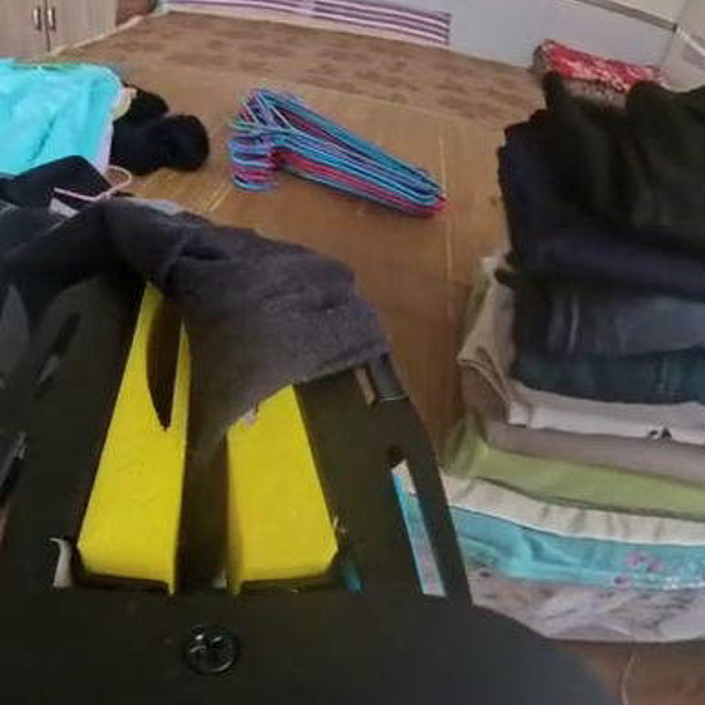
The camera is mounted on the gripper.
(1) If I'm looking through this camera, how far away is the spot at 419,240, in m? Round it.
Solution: 0.87m
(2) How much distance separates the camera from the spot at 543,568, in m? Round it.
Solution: 0.58m
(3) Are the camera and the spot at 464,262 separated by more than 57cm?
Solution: yes
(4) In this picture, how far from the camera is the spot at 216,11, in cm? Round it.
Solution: 219cm
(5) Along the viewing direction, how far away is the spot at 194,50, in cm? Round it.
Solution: 161cm
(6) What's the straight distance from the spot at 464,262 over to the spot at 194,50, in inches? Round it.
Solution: 57in
